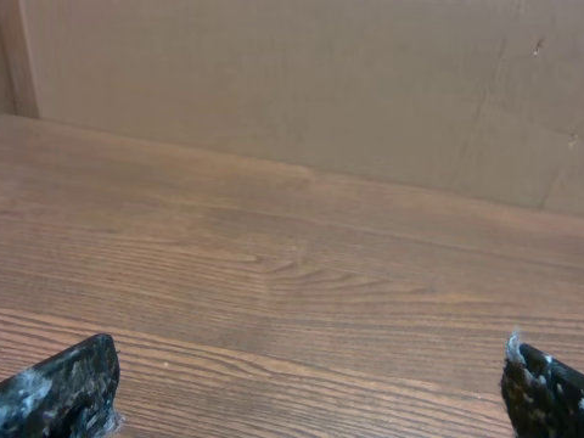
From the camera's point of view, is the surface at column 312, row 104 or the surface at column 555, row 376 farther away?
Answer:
The surface at column 312, row 104
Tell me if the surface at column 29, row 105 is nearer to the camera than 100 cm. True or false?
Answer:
True
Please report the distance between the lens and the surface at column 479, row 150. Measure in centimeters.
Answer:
57.2 cm
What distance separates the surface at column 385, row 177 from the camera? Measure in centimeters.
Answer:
61.4 cm
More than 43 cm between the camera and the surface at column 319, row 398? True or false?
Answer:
False
